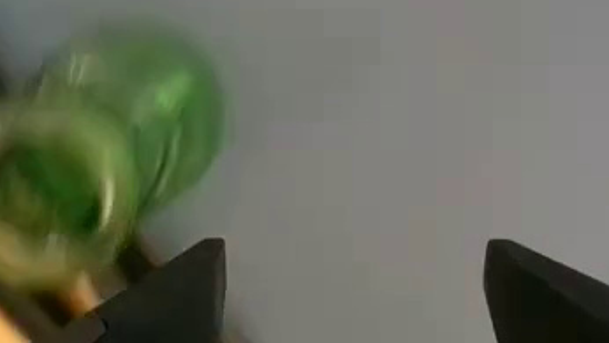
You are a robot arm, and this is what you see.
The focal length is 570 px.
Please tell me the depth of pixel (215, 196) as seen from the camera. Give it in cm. Roughly 28.6 cm from the viewpoint.
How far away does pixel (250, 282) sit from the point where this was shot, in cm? I'd say 30.4 cm.
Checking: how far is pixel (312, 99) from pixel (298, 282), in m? It comes to 0.099 m.
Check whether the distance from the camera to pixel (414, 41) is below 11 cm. no
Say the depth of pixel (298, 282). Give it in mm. Its depth is about 305 mm.
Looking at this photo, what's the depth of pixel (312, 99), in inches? I'd estimate 10.7 in.
